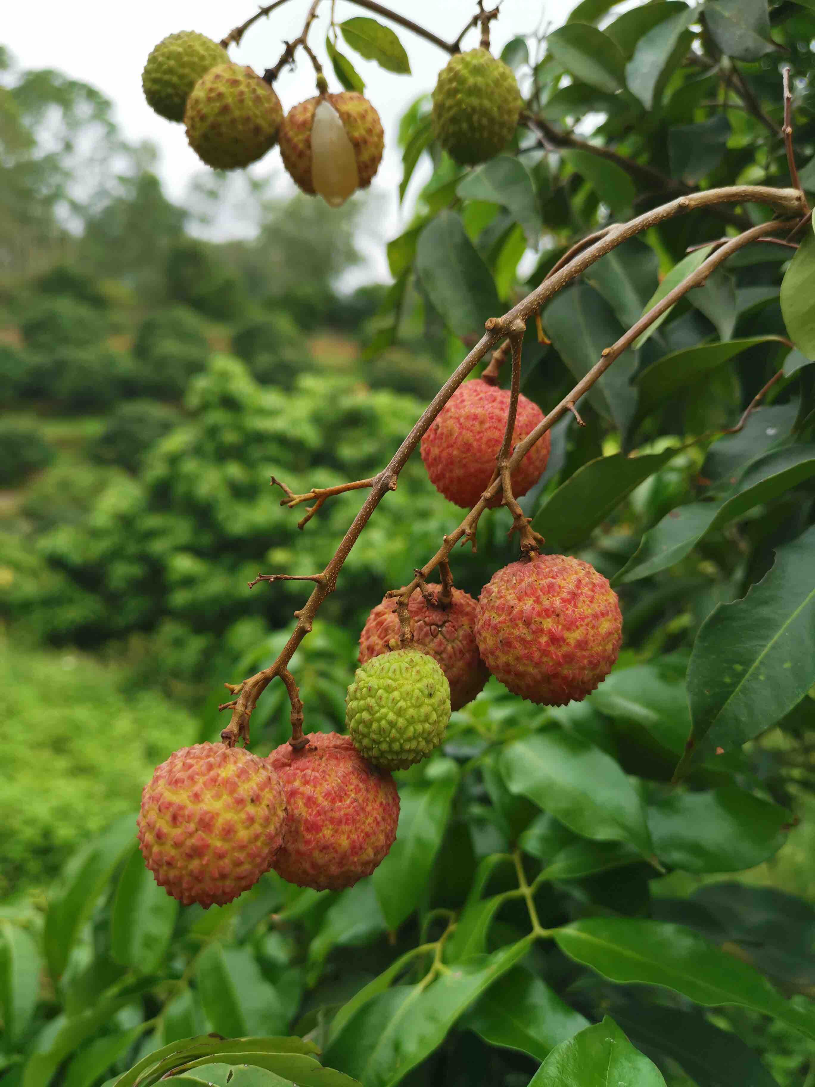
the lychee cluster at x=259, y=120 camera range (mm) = 343
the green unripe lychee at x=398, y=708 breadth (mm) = 22
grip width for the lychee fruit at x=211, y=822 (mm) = 34
